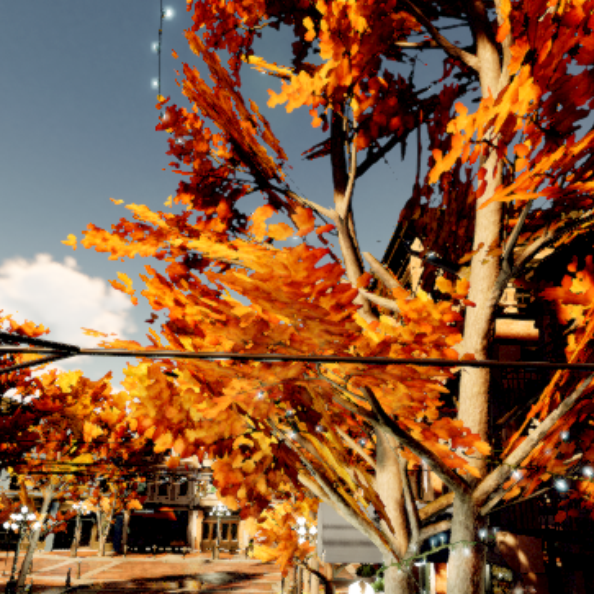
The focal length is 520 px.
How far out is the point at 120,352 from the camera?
207 cm

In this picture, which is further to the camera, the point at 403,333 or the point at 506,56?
the point at 506,56

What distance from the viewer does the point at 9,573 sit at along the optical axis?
2955 cm

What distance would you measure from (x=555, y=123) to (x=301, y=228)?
1668mm

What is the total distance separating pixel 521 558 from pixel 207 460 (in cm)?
3517

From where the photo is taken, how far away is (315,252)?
2642 millimetres

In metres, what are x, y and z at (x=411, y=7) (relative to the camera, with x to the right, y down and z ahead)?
(1.30, -3.24, 6.01)

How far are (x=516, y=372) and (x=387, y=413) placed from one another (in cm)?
800

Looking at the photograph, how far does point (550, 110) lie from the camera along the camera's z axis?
2916 mm

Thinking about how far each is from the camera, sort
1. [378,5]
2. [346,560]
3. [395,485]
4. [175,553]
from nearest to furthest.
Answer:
[378,5] → [395,485] → [346,560] → [175,553]

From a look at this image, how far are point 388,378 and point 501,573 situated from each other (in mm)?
10180

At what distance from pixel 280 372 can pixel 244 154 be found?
5840 millimetres

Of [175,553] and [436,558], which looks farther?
[175,553]

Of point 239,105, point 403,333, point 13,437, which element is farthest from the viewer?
point 13,437

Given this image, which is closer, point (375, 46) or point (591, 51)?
point (591, 51)

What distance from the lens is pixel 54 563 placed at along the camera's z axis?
3371 centimetres

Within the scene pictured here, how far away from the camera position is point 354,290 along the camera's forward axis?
9.78 feet

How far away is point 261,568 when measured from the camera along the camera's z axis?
3273 cm

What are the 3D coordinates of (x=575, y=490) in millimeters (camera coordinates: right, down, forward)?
(2263, 1575, 4110)

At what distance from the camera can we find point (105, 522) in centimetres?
3724

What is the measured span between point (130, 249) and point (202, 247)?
1.40 meters

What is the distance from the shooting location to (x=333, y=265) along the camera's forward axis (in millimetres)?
2762

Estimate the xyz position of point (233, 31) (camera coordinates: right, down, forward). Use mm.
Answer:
(-1005, -4224, 8647)
